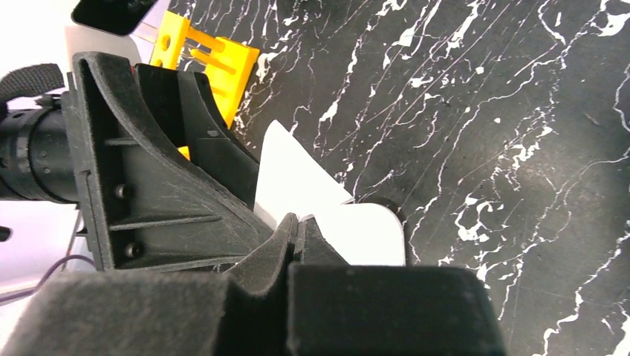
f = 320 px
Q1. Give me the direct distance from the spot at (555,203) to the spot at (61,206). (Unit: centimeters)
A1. about 82.6 cm

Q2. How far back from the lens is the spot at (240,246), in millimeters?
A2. about 159 mm

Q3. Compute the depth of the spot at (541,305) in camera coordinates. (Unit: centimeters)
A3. about 25.8 cm

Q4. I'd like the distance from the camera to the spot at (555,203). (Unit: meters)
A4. about 0.255 m

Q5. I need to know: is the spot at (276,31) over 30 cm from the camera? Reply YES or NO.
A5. YES

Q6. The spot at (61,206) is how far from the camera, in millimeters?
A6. about 660 mm

